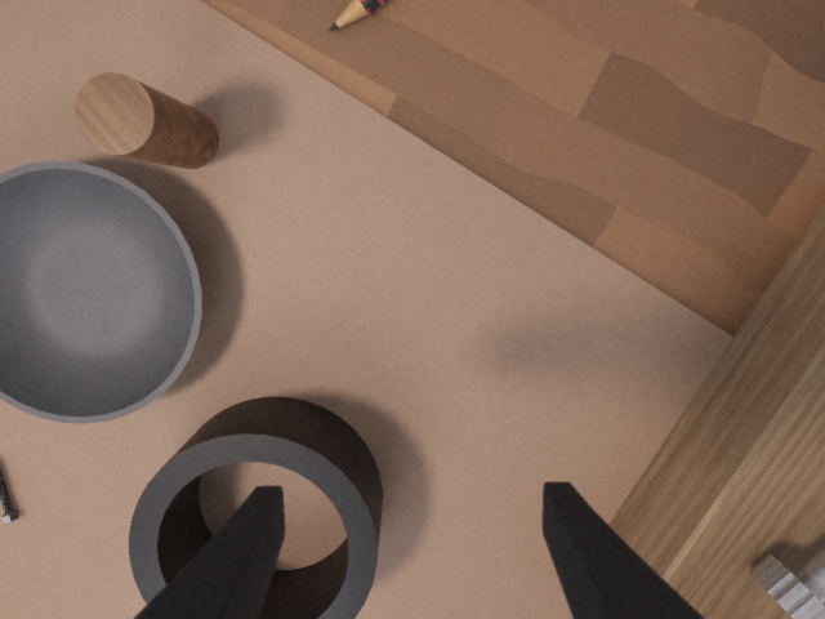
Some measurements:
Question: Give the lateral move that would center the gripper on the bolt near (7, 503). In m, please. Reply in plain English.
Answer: The arm's lateral step to align the jaws with the bolt near (7, 503) is 0.189 m left.

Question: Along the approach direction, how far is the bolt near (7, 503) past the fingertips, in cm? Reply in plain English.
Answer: The approach-axis offset between the TCP and the bolt near (7, 503) is 12.5 cm.

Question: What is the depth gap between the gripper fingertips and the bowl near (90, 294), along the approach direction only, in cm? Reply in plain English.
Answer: In the gripper's forward direction, the gap from the tips to the bowl near (90, 294) measures 13.0 cm.

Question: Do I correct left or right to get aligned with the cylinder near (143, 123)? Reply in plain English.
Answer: The lateral correction needed for the cylinder near (143, 123) is to the left.

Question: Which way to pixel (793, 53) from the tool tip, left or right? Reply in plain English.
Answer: Compared with the jaws, pixel (793, 53) is off to the right.

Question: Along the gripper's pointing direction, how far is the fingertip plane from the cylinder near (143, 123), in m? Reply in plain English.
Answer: Looking down the gripper's axis, the fingertips are behind the cylinder near (143, 123) by 0.069 m.

